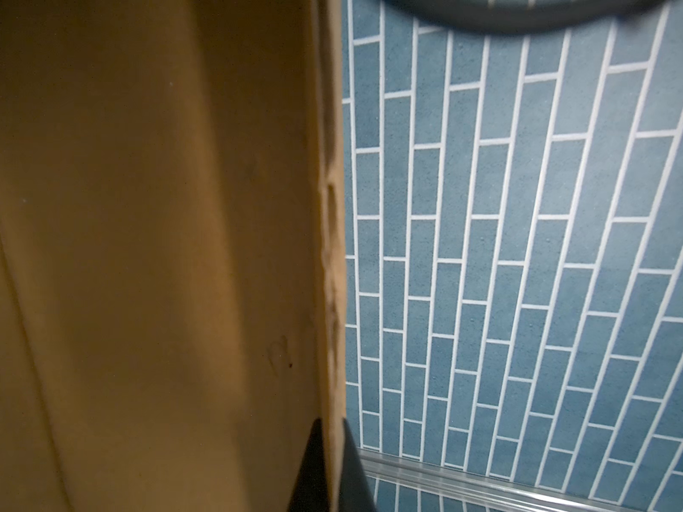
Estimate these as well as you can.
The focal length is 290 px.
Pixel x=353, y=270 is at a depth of 495 millimetres.
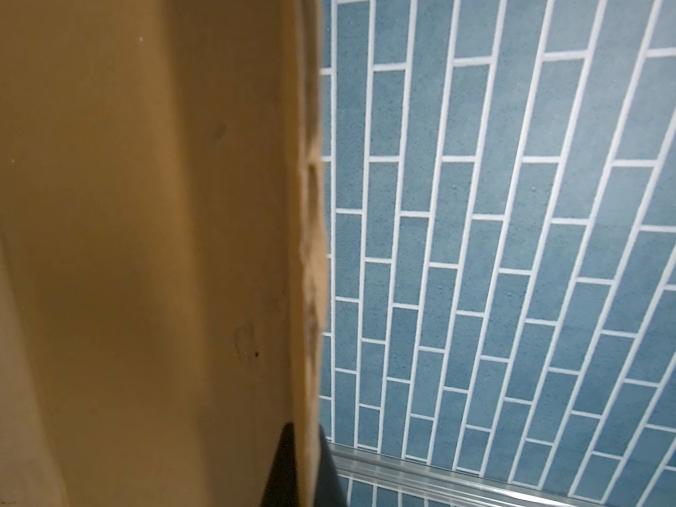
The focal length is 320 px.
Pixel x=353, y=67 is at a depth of 376 millimetres.
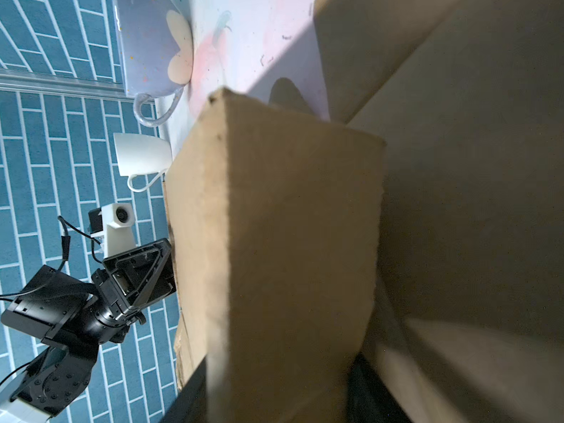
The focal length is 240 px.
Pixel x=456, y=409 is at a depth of 81 millimetres.
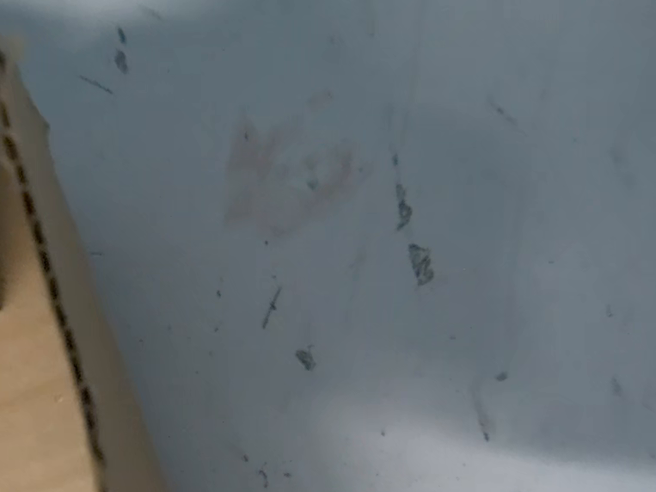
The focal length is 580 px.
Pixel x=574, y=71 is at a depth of 145 millimetres.
